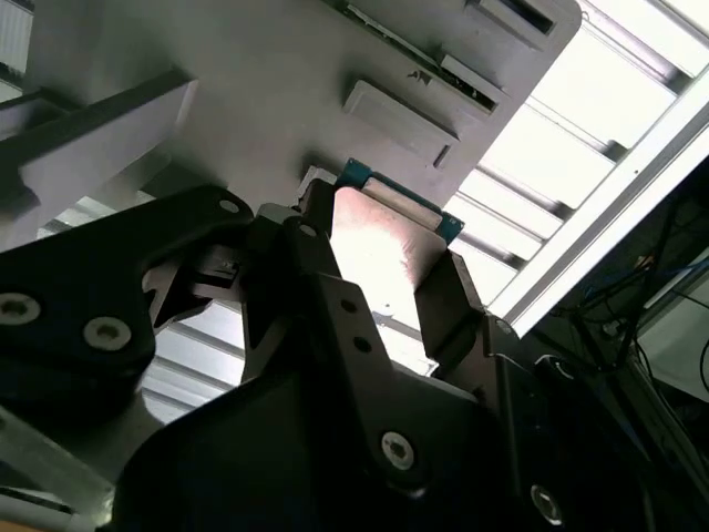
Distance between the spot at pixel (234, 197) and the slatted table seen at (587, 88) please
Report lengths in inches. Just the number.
7.4
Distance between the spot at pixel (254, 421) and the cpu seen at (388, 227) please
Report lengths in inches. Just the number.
3.6
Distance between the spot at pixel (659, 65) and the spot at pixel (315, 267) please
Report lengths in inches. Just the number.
8.2
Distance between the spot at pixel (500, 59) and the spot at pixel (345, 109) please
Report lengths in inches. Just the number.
2.9
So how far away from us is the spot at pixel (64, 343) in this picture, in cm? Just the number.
6.1
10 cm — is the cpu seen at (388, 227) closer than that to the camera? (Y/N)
N
